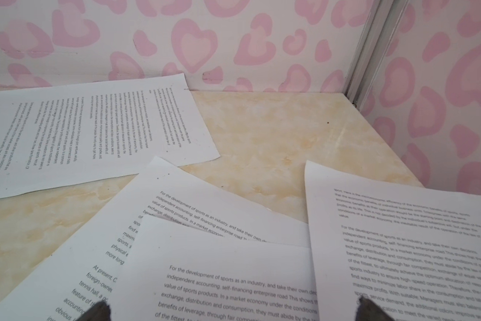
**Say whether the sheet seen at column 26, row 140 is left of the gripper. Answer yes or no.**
yes

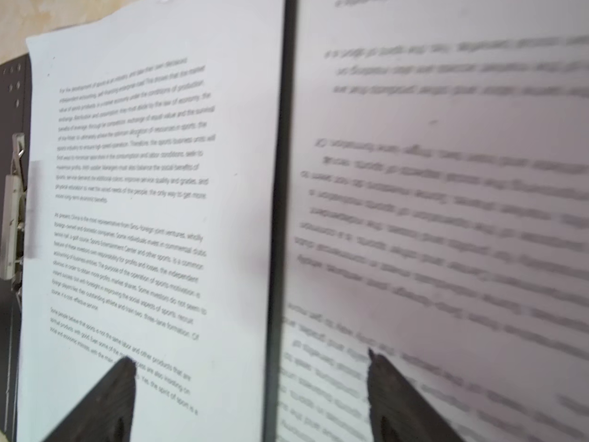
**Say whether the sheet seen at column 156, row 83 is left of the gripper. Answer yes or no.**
yes

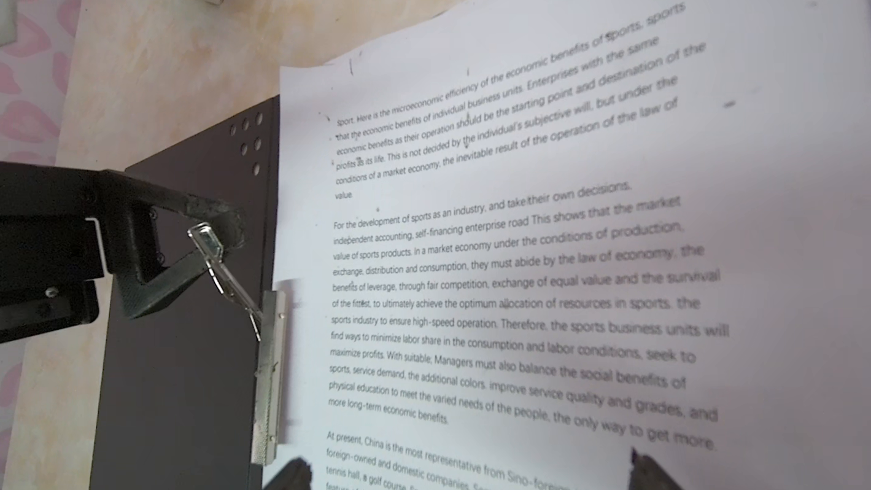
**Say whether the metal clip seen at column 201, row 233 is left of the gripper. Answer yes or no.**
yes

